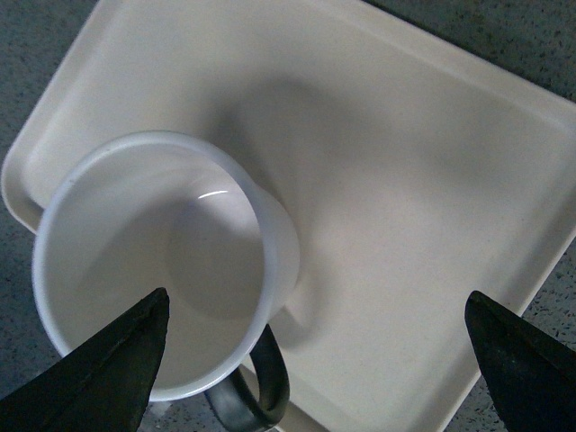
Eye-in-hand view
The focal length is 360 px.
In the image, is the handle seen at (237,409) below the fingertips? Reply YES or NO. YES.
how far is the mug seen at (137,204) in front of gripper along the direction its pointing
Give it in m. 0.070 m.
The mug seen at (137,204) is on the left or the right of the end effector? Left.
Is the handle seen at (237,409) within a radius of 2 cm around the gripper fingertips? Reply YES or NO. NO.
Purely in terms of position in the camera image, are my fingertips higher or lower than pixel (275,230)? Lower.
